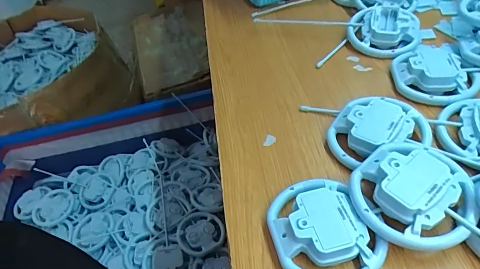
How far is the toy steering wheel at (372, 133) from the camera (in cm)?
37.4
